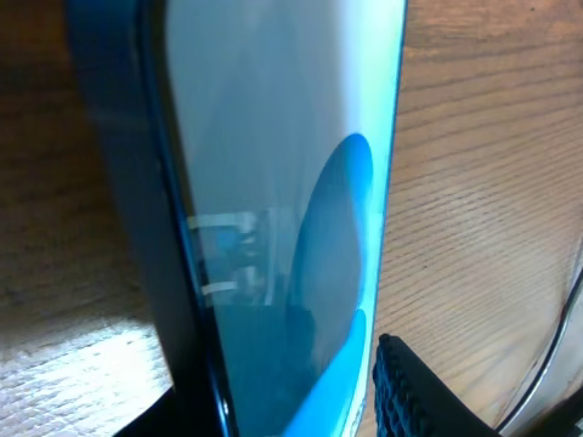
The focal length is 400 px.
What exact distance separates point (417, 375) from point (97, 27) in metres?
0.080

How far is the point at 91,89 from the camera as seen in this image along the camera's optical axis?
66 millimetres

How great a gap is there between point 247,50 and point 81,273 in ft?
0.179

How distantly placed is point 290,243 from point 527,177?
0.375 feet

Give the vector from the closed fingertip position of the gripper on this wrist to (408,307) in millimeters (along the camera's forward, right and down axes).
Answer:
(57, 41, 1)

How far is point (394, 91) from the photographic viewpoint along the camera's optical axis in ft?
0.320

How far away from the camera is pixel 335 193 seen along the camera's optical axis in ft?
0.318

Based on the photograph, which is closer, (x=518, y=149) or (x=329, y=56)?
(x=329, y=56)

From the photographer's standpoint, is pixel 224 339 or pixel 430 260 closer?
pixel 224 339

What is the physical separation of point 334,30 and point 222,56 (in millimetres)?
24

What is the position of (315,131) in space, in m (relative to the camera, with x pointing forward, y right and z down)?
(0.087, 0.005, -0.019)

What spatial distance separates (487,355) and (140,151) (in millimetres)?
226

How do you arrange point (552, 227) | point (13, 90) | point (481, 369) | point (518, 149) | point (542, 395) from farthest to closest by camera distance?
point (542, 395)
point (481, 369)
point (552, 227)
point (518, 149)
point (13, 90)

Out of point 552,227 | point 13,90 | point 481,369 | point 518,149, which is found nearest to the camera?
point 13,90

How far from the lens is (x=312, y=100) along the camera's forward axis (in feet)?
0.272

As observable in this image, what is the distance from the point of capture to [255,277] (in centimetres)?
8.8

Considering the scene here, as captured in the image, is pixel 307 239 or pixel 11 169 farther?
pixel 307 239

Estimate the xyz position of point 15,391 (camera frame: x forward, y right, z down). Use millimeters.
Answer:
(86, -59, 37)

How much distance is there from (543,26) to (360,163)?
0.078 meters

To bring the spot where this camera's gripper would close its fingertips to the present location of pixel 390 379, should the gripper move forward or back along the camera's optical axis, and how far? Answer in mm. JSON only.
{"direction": "back", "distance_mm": 20}

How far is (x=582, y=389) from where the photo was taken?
426 millimetres

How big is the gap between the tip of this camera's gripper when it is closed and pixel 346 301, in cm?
2.4

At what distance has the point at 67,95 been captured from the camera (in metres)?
0.066

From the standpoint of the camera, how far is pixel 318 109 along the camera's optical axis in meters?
0.085

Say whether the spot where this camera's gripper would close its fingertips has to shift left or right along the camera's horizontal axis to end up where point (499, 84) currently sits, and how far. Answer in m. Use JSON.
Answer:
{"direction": "right", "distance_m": 0.060}

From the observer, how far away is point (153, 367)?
0.102m

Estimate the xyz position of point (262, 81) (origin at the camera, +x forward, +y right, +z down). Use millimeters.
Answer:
(75, -5, -26)
